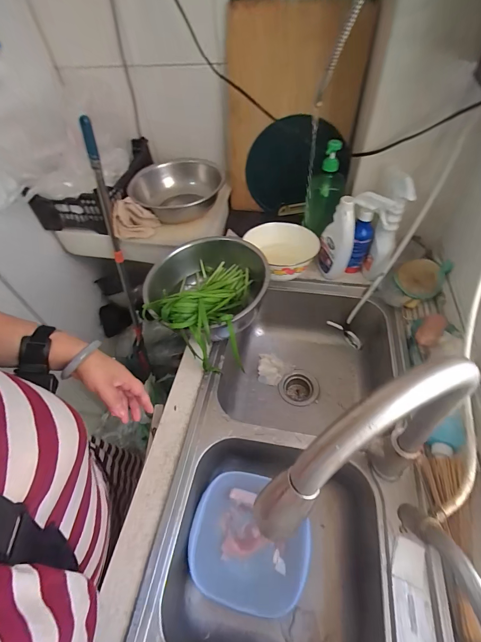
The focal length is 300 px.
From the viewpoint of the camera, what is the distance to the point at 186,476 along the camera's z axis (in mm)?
551

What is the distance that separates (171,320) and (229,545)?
44.9 cm

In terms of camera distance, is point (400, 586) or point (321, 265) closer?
point (400, 586)

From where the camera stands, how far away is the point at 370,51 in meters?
0.81

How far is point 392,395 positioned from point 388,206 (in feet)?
1.96

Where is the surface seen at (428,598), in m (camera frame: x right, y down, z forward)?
(0.265, 0.391, 0.428)

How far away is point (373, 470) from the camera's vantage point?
1.727 feet

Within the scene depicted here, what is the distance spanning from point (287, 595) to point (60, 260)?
1.08 m

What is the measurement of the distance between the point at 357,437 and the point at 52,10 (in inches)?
52.51

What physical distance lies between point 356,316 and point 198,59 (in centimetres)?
81.6

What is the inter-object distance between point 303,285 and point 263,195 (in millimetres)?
351

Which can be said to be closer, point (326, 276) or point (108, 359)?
point (108, 359)

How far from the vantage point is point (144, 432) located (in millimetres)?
1237

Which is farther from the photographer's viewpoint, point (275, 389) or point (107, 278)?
point (107, 278)

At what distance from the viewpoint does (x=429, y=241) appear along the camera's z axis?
2.644 feet

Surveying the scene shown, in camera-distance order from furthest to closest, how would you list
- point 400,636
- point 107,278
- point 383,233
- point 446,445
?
point 107,278 → point 383,233 → point 446,445 → point 400,636

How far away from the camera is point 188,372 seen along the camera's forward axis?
2.162 feet

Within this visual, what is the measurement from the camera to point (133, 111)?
3.776ft

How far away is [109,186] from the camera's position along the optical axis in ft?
2.77

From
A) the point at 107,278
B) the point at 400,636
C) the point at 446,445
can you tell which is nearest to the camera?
the point at 400,636

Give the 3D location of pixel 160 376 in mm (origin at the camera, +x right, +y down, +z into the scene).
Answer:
(-360, 253, 1372)

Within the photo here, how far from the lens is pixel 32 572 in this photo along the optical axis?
260 mm

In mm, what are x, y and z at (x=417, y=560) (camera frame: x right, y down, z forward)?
(265, 357, 453)
